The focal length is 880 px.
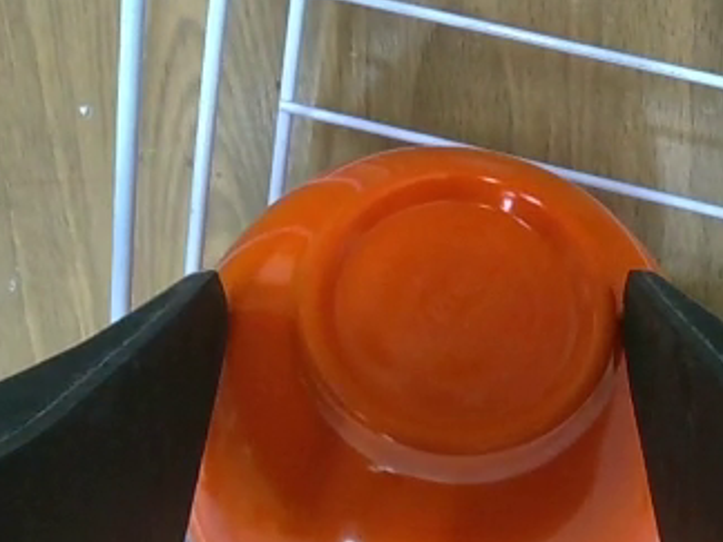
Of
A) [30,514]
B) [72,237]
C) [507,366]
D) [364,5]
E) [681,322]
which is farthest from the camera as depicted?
[72,237]

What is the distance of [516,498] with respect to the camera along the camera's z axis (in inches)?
5.80

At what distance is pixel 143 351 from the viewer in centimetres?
11.5

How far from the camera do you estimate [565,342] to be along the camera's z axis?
143mm

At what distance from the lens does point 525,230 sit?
0.147 metres

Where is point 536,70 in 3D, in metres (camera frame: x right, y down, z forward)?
(0.043, -0.049, 0.207)

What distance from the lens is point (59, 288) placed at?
0.273 m

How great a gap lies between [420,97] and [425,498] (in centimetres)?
10.7

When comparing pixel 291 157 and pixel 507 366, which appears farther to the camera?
pixel 291 157

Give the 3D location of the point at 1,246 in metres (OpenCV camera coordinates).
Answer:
(-0.105, -0.008, 0.270)

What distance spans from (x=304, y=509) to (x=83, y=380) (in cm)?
6.0

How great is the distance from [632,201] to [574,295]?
8.4 centimetres

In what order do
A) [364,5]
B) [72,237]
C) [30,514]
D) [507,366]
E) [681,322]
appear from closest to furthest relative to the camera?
[30,514] < [681,322] < [507,366] < [364,5] < [72,237]

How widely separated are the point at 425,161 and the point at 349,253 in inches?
0.89

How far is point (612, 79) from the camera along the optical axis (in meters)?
0.204

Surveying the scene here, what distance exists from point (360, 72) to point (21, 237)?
117 mm

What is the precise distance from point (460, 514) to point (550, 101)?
10.7cm

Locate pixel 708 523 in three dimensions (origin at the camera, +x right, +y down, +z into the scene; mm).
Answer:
(39, 28, 97)

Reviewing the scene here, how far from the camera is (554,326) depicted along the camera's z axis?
14.4 cm

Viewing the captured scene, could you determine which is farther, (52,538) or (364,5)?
(364,5)

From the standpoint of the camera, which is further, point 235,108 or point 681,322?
point 235,108

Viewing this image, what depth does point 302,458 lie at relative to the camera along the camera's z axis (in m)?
0.151

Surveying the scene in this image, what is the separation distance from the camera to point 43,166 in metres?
0.253
